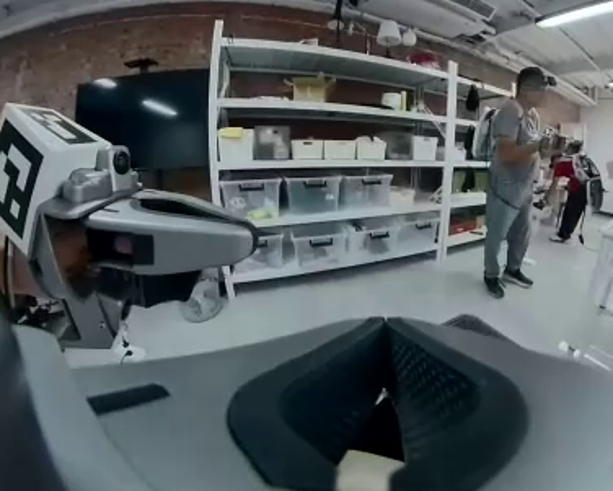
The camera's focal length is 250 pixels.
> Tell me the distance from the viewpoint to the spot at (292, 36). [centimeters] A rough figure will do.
191cm
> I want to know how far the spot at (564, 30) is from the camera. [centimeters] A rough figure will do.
112cm
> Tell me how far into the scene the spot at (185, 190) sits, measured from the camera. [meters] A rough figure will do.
2.26m
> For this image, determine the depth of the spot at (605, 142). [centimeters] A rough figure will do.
222cm
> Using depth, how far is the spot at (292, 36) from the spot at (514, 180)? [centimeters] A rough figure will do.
238cm
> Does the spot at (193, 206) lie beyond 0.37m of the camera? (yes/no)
no
